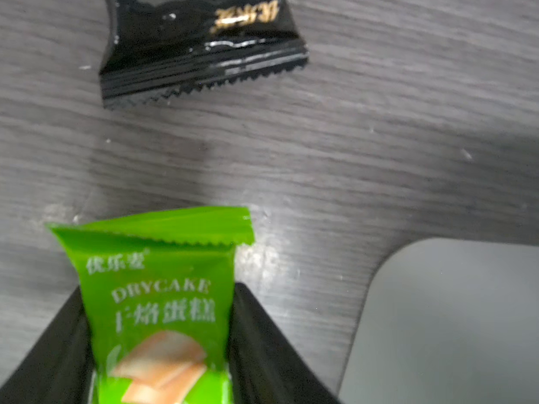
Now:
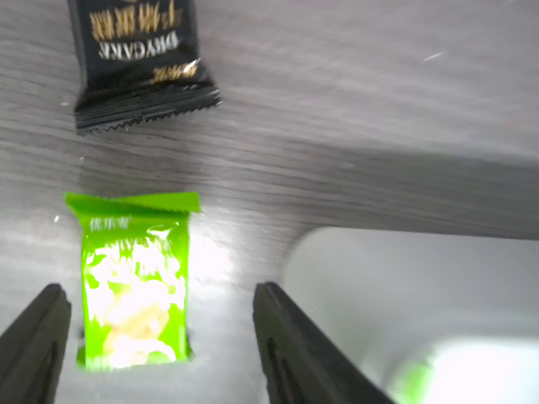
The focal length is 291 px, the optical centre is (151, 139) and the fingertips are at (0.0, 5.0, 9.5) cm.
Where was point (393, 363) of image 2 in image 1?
out of view
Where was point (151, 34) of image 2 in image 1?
out of view
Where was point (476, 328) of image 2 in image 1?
out of view
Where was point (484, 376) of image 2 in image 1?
out of view
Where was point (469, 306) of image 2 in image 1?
out of view
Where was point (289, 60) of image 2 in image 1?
[398, 7]
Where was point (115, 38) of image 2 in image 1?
out of view
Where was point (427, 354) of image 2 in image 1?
out of view
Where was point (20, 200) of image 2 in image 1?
[29, 195]
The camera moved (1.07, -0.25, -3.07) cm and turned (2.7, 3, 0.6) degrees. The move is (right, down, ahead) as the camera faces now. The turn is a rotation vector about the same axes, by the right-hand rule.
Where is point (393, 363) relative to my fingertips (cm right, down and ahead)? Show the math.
In image 1: out of view, so can't triangulate
Estimated depth ≈ 8.7 cm
Right of the camera ≈ 7.2 cm
Down from the camera ≈ 6.3 cm
Offset = (right, down, depth) − fingertips = (7.2, 6.3, 8.7) − (0.0, 5.0, 9.5) = (7.2, 1.3, -0.8) cm
Would closing now pinch that exact spot? no
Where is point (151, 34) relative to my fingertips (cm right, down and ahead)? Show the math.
In image 1: out of view, so can't triangulate
Estimated depth ≈ 10.3 cm
Right of the camera ≈ 0.0 cm
Down from the camera ≈ -3.5 cm
Offset = (right, down, depth) − fingertips = (0.0, -3.5, 10.3) − (0.0, 5.0, 9.5) = (0.0, -8.5, 0.8) cm
Would closing now pinch that exact spot? no
